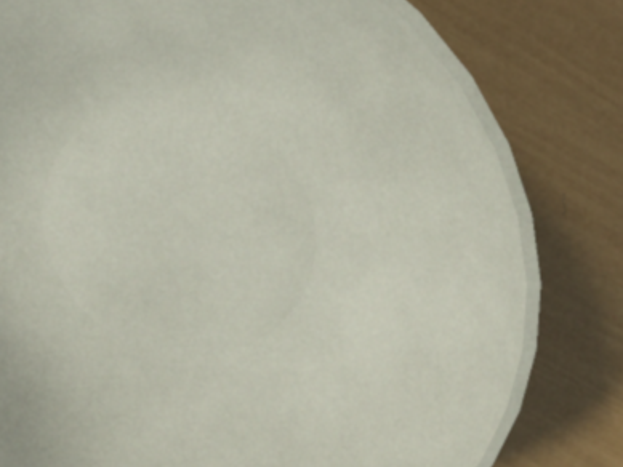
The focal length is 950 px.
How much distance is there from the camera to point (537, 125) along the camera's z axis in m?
0.24

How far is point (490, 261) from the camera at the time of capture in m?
0.23

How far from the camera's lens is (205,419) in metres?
0.28

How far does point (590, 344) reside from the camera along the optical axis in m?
0.27

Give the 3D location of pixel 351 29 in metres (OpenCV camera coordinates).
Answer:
(0.009, -0.047, 0.218)

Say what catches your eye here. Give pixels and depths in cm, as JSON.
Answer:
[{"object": "bowl", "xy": [167, 248], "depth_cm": 26.7}]

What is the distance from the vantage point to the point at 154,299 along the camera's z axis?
0.27 meters

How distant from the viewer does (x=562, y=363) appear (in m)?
0.27

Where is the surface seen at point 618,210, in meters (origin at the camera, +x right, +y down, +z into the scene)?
(0.082, -0.006, 0.251)

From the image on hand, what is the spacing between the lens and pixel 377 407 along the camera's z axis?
0.856ft

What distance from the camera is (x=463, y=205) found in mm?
228
